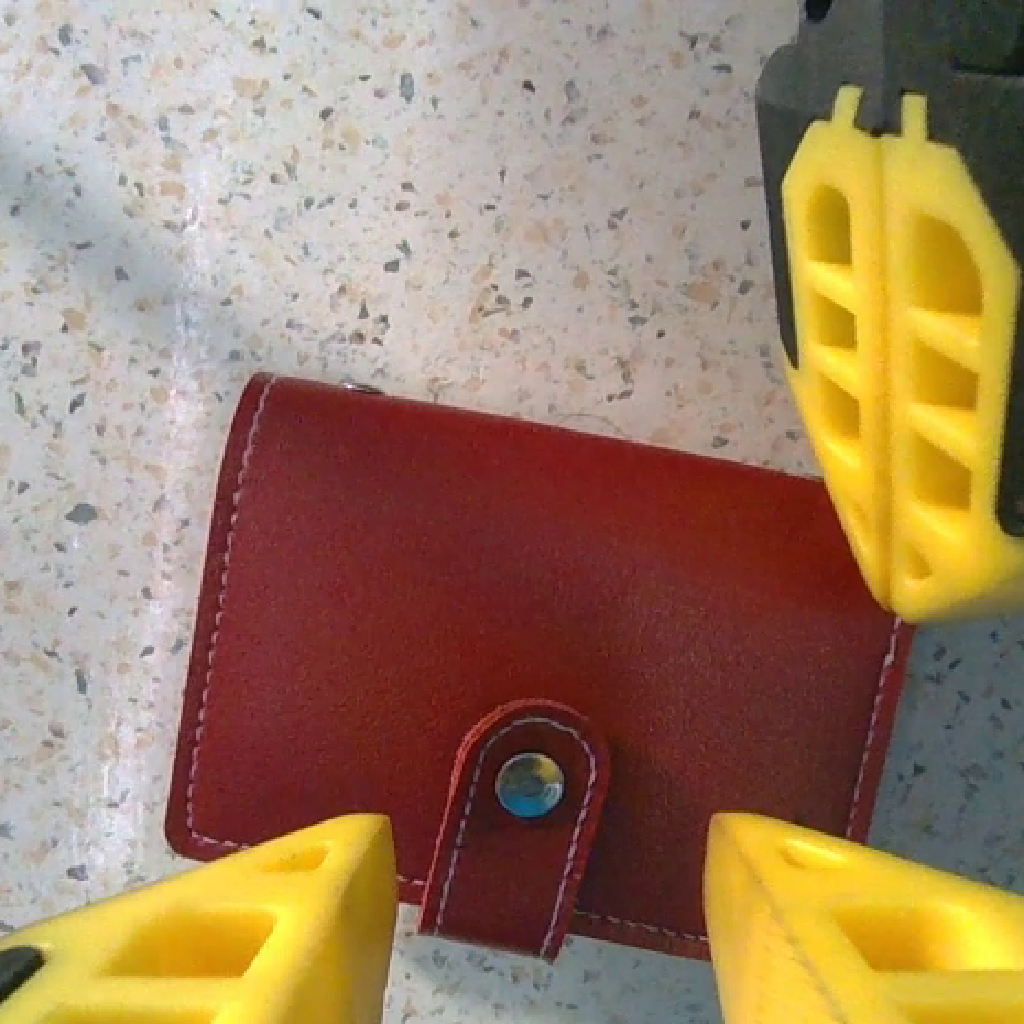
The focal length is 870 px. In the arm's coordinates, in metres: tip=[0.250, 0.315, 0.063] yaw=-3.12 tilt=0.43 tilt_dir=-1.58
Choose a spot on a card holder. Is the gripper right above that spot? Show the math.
Card holder: at (489, 595)
Going straight down, the gripper lands at: (545, 780)
Offset right in the picture ~ -0.007 m
Offset up in the picture ~ 0.026 m
Picture right, in the arm's axes = (cos(yaw), sin(yaw)) = (cos(-3.12), sin(-3.12)) = (-1.000, -0.022)
Picture up, in the arm's axes = (-sin(yaw), cos(yaw)) = (0.022, -1.000)
Move = offset right * picture right + offset up * picture up = -0.007 * (-1.000, -0.022) + 0.026 * (0.022, -1.000) = (0.008, -0.026) m
New position = tip + move = (0.250, 0.315) + (0.008, -0.026) = (0.258, 0.289) m
Length of the move = sqrt(0.008**2 + (-0.026)**2) = 0.027 m
Lined up (within 0.02 m)? 0.027 >= 0.02, so no
